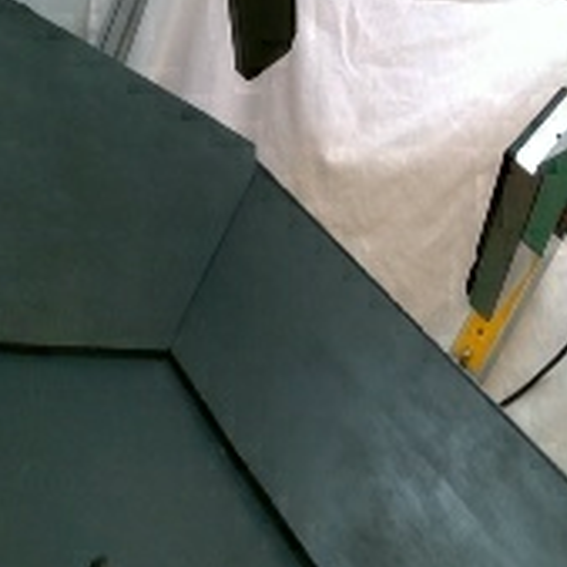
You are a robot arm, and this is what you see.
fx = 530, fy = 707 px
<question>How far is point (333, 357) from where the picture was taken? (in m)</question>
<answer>0.513</answer>
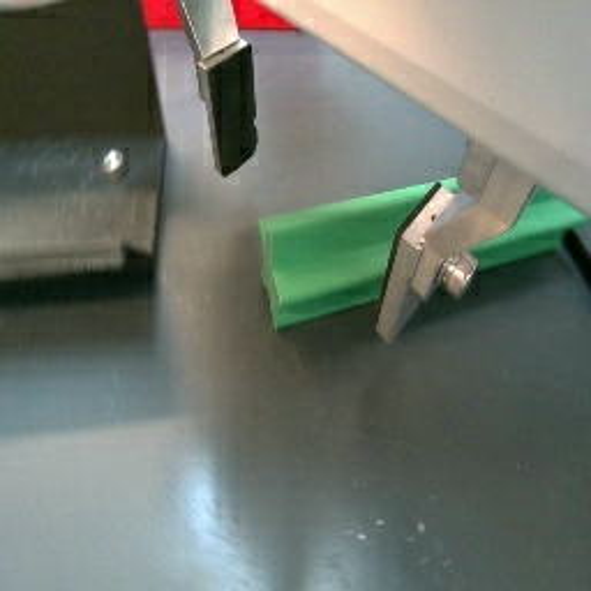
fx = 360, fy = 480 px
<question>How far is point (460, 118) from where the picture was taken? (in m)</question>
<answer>0.070</answer>
